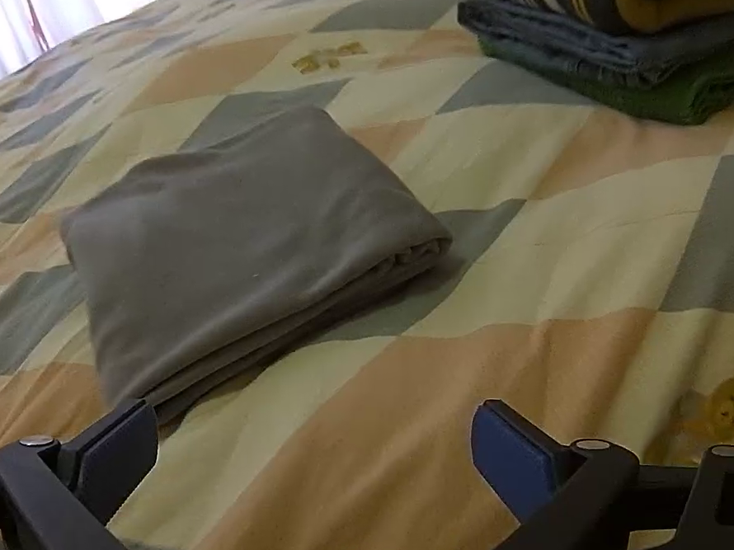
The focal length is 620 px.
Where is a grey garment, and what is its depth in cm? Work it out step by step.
Location: (221, 253)
Edges: (89, 330), (379, 162)
Apparent size = √((379 − 89)² + (330 − 162)²) = 335 px
Physical size ≈ 20.3 cm
Depth = focal length × physical size / apparent size = 620 × 20.3 / 335 = 37.6 cm
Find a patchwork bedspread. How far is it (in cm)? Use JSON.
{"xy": [665, 290], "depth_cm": 26.5}
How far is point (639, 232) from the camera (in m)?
0.297
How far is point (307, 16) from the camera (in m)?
0.719
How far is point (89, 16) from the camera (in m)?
1.799
